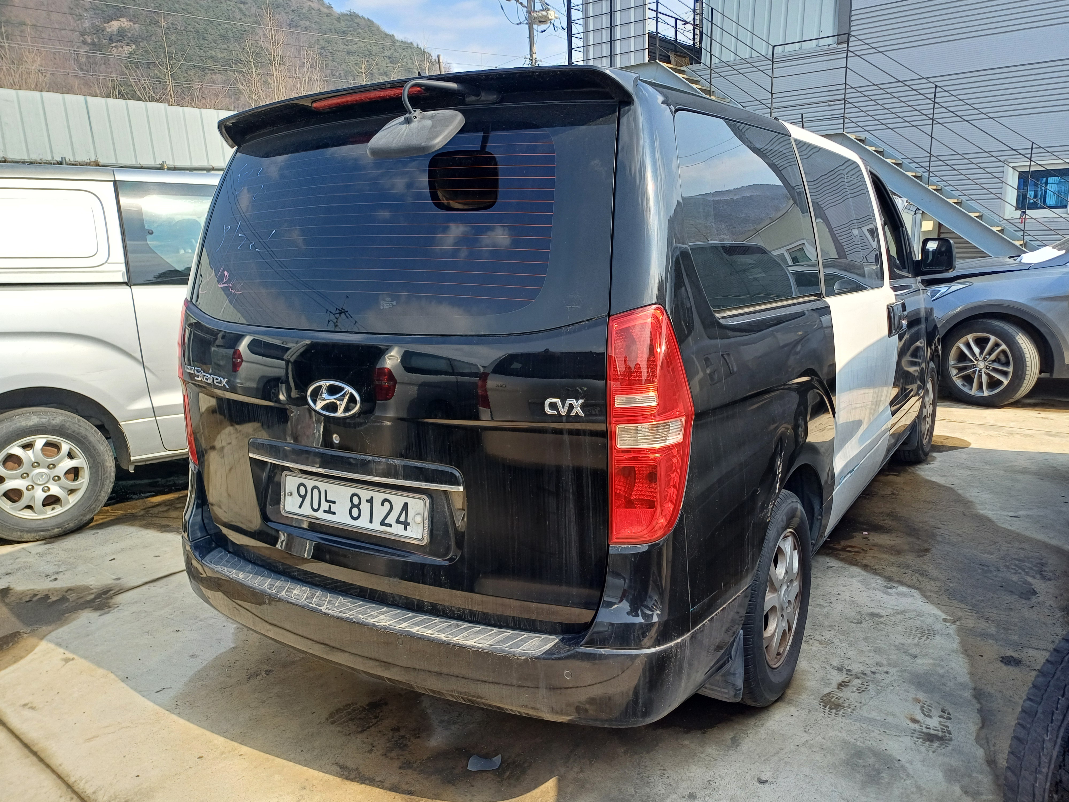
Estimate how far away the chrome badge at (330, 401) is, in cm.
204.2
